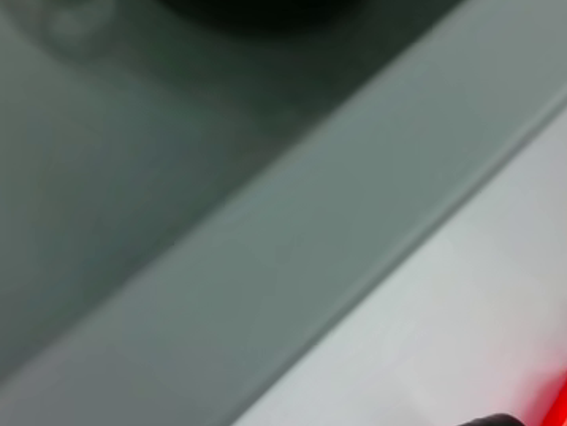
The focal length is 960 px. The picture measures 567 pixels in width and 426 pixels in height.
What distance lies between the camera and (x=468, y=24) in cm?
7.3

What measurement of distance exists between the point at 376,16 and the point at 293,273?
21.1 centimetres

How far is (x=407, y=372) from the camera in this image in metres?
0.226

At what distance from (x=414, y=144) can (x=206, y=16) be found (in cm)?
19.3

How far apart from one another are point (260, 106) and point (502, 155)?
18.0 centimetres

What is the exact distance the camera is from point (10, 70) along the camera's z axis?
0.779 feet

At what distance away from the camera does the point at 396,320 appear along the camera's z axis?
0.231m

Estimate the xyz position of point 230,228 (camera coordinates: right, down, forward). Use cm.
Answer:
(-0.3, 0.1, 6.3)

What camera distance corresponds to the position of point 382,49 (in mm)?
261

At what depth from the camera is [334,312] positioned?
0.203ft

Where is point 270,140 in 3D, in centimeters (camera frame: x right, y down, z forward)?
(-0.3, -1.8, 24.3)

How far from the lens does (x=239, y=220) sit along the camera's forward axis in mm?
63

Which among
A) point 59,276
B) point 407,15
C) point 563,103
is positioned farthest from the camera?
point 407,15

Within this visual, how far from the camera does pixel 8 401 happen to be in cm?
5.6

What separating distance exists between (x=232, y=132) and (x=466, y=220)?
0.206ft

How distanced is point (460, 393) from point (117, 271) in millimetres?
84

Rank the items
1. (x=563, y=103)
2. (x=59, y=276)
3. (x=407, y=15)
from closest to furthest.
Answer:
(x=563, y=103) → (x=59, y=276) → (x=407, y=15)

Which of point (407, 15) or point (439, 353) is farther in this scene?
point (407, 15)

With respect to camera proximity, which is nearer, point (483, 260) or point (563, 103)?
point (563, 103)

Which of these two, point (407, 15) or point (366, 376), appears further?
point (407, 15)

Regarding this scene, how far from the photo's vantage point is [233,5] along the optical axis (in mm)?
246

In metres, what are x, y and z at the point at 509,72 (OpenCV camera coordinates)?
(0.016, -0.010, 0.072)

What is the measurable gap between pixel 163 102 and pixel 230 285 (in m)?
0.186
